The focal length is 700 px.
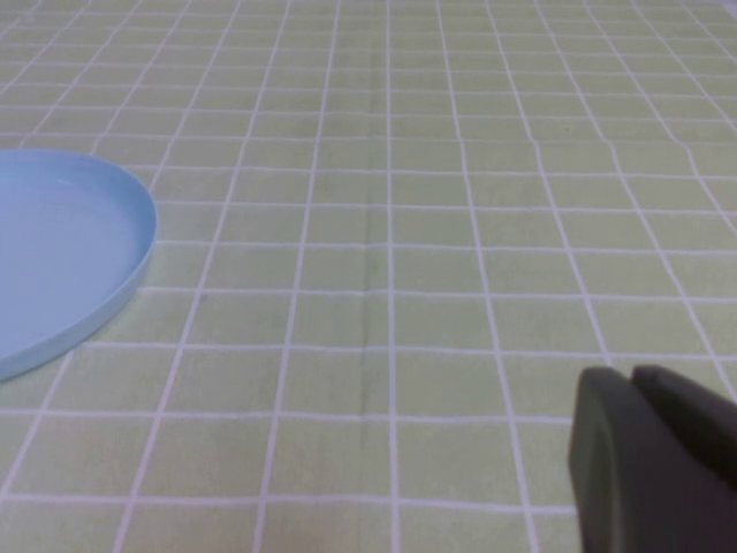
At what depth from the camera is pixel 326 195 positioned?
435 millimetres

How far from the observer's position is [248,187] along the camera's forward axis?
44.2 cm

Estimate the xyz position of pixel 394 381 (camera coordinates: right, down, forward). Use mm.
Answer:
(13, 41, 315)

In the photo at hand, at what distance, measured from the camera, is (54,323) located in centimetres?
33.9

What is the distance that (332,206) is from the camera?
42.5 centimetres

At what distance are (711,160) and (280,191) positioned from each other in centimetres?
28.9

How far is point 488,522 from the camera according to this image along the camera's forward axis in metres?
0.26

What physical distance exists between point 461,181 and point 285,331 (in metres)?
0.17

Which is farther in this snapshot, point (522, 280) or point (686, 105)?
point (686, 105)

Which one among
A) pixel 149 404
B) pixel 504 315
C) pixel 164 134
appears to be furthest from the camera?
pixel 164 134

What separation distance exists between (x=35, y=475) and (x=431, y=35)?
51.9cm

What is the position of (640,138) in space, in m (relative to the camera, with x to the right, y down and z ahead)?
(0.193, -0.107, 0.496)

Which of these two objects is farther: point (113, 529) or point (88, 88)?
point (88, 88)

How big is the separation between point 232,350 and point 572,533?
167 mm

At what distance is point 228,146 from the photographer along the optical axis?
1.582 ft

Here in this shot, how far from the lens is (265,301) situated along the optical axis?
0.36 meters

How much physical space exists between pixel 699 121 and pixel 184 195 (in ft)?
1.22

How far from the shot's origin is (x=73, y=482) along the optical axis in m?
0.27

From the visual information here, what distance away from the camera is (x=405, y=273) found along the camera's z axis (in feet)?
1.23

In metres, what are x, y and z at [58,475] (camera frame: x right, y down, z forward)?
(-0.120, 0.072, 0.275)

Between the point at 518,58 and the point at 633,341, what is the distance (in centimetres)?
35.3

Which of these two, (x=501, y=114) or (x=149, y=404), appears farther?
(x=501, y=114)

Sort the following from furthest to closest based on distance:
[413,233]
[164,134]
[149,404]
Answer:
[164,134] > [413,233] > [149,404]
